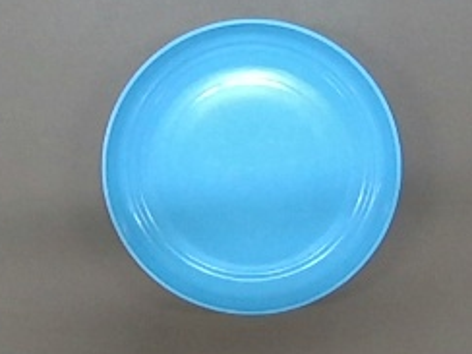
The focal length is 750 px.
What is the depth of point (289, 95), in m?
0.51
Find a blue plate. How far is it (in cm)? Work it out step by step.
Position in the image: (250, 149)
Edges: (103, 167), (399, 167)
Size in the image = 399 - 103 = 296 px
Actual size ≈ 19.7 cm
Depth = focal length × actual size / size in the image = 750 × 19.7 / 296 = 49.9 cm
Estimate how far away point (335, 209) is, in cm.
51.7
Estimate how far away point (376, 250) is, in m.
0.53
